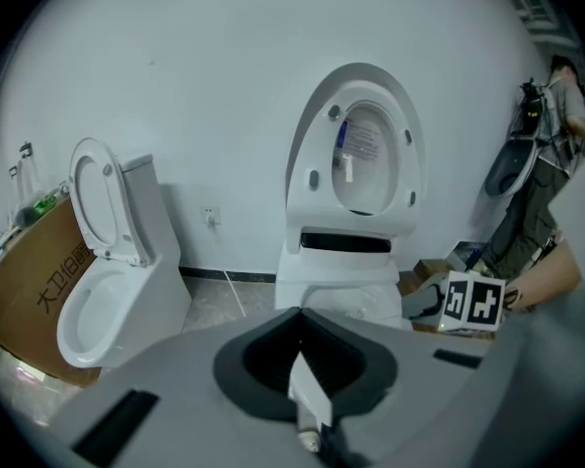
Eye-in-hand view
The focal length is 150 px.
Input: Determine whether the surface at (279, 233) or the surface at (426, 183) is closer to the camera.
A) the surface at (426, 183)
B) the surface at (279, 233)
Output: A
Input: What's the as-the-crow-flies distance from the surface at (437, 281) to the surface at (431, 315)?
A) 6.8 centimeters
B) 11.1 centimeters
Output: A
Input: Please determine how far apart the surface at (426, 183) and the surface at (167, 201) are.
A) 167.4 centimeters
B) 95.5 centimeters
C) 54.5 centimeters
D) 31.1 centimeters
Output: B
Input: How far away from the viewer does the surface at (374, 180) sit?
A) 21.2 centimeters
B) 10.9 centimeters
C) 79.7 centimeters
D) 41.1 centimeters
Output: D
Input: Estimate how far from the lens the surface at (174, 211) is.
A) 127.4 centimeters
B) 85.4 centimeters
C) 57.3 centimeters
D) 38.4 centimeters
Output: C
